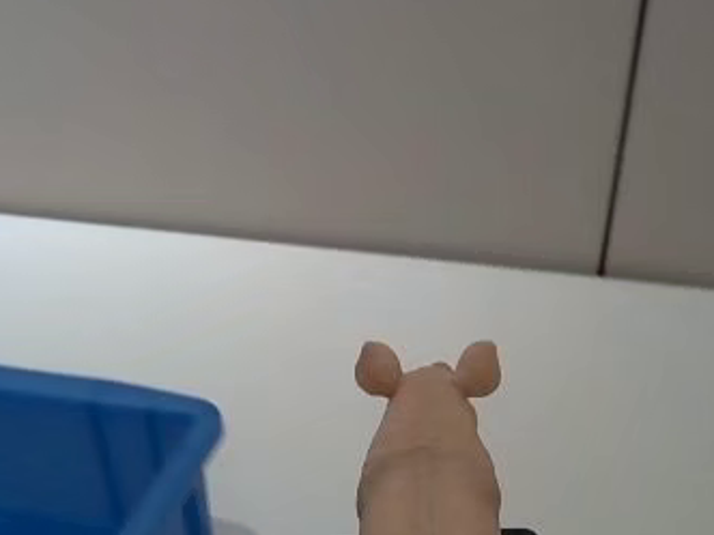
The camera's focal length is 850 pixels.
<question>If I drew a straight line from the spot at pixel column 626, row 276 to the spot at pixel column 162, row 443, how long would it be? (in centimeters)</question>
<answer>Somewhere around 33.7 centimeters.</answer>
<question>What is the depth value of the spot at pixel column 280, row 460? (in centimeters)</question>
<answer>Approximately 39.2 centimeters.</answer>
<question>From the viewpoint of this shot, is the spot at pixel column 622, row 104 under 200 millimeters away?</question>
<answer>no</answer>
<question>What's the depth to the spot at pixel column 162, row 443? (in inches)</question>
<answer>Around 12.6 inches.</answer>
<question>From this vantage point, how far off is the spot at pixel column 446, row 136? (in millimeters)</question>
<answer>About 523 millimeters from the camera.</answer>
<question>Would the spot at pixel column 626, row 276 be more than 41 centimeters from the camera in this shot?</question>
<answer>yes</answer>
